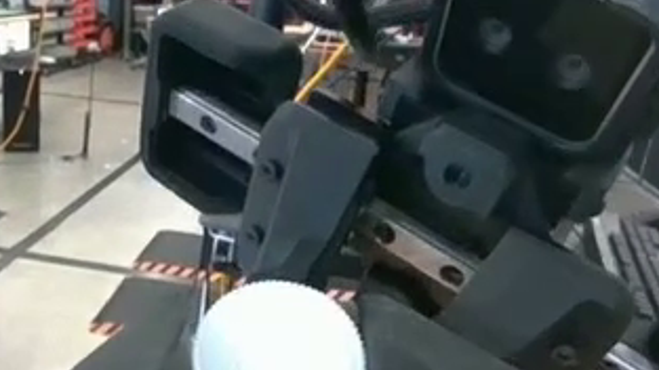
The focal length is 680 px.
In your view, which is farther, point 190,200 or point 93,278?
point 93,278

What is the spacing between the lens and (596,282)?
0.149m

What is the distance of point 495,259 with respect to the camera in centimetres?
15.4

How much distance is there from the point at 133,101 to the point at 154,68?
556.5 centimetres

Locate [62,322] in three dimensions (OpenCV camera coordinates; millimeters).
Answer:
(-974, 504, 2355)

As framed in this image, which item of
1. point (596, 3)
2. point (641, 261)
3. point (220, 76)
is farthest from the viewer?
point (641, 261)

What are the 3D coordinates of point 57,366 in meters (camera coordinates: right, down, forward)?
(-0.884, 0.596, 2.097)

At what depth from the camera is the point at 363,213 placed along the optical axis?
0.184 metres

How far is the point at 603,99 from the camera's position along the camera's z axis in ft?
0.519

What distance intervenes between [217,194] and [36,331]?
2340 mm

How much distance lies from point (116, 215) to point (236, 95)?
11.062 ft

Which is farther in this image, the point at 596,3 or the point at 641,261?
the point at 641,261

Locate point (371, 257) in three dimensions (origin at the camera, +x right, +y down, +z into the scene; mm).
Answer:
(11, 20, 193)

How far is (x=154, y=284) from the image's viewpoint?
273.2 cm

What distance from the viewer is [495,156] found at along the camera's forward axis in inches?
6.75

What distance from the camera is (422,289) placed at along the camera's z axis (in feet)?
0.623

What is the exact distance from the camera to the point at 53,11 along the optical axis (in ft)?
16.534

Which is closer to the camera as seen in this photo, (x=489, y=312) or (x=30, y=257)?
(x=489, y=312)

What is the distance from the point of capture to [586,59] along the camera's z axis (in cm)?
15.3

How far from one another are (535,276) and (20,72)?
459.2 cm

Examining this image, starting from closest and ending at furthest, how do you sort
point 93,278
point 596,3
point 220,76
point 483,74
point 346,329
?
point 346,329 → point 596,3 → point 483,74 → point 220,76 → point 93,278

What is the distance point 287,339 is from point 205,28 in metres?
0.107

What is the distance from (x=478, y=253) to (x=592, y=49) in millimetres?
56
